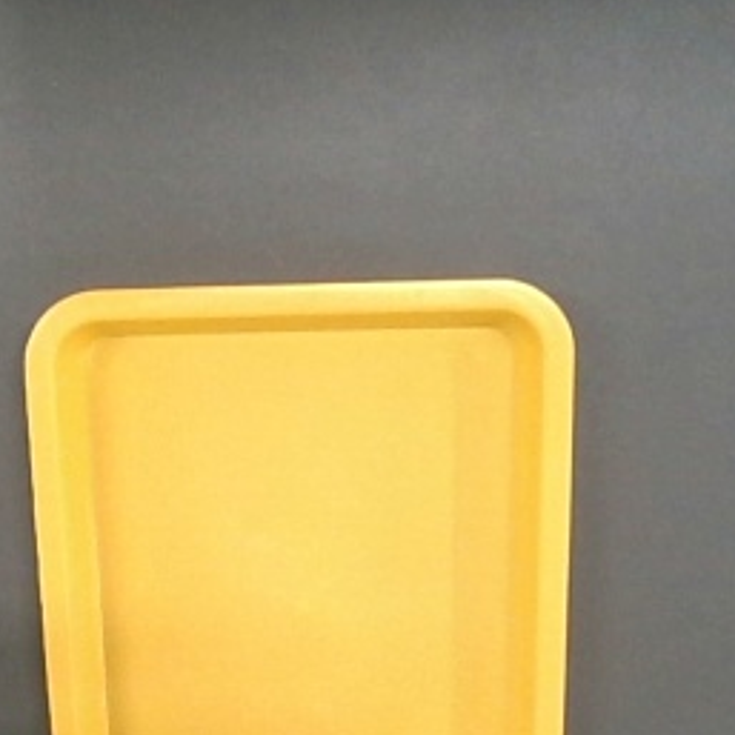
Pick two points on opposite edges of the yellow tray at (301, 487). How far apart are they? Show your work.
True size ≈ 26.1 cm
Edges: (44, 607), (564, 593)
Apparent size = √((564 − 44)² + (607 − 593)²) = 520 px
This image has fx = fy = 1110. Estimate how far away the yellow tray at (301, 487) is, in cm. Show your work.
Distance from the camera = focal length × true size ÷ apparent size = 1110 × 26.1 ÷ 520 = 55.7 cm
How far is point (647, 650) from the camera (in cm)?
58.4
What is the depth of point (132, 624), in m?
0.59
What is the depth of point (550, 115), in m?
0.53
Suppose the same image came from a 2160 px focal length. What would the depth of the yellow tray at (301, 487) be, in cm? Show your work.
Distance from the camera = focal length × true size ÷ apparent size = 2160 × 26.1 ÷ 520 = 108.4 cm
